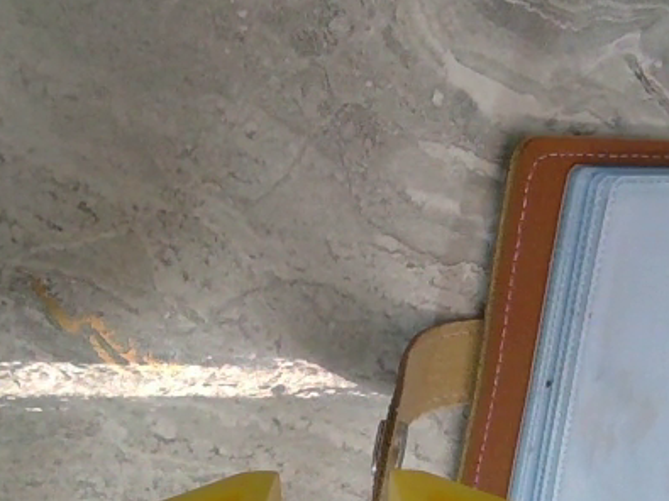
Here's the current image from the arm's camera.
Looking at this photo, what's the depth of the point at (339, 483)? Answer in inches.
6.0 inches
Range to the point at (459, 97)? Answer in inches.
5.2 inches
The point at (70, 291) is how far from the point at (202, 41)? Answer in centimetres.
5.0 centimetres
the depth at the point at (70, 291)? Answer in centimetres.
11.9 centimetres
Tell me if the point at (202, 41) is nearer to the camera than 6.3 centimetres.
No
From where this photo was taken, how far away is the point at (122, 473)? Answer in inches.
5.3 inches
